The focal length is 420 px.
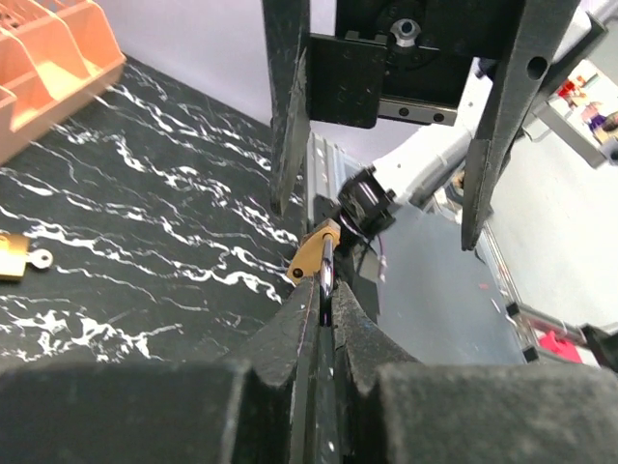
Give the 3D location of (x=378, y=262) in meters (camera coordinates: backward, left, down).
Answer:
(-0.728, -0.122, 0.054)

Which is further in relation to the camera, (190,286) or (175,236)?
(175,236)

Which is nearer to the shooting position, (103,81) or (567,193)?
(103,81)

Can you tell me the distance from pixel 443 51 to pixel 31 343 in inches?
15.81

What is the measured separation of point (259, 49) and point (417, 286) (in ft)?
1.670

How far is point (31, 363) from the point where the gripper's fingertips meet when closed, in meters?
0.340

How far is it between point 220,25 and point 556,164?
266.3 centimetres

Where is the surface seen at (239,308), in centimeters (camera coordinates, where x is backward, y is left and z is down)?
(-51.6, 8.4, 9.4)

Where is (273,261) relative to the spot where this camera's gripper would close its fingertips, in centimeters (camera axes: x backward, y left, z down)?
(-44.8, 5.5, 2.3)

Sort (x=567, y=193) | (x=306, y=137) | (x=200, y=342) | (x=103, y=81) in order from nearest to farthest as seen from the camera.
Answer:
(x=306, y=137) < (x=200, y=342) < (x=103, y=81) < (x=567, y=193)

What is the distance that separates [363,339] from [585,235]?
276.7cm

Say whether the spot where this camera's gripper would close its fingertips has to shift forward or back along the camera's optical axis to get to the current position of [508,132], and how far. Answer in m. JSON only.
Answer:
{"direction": "forward", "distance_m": 0.025}

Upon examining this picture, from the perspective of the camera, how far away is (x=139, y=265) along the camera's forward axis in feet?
1.577

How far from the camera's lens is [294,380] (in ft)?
0.198

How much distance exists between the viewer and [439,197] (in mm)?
1004

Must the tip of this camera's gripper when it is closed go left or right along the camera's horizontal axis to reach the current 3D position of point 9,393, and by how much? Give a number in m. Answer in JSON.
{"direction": "left", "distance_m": 0.029}

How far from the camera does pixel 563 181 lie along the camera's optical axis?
2.587 metres

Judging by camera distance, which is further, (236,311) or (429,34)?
(236,311)

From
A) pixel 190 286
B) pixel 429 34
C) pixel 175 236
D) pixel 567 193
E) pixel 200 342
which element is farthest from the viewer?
pixel 567 193

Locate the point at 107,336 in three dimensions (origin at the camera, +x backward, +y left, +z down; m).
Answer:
(-0.413, 0.195, 0.102)

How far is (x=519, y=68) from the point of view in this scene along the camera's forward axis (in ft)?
0.557

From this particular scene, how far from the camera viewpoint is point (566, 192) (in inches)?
100.00

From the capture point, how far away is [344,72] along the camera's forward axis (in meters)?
0.221

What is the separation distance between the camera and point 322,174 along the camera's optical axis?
2.637 feet

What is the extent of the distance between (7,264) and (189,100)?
16.83 inches

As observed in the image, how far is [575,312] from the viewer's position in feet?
7.345
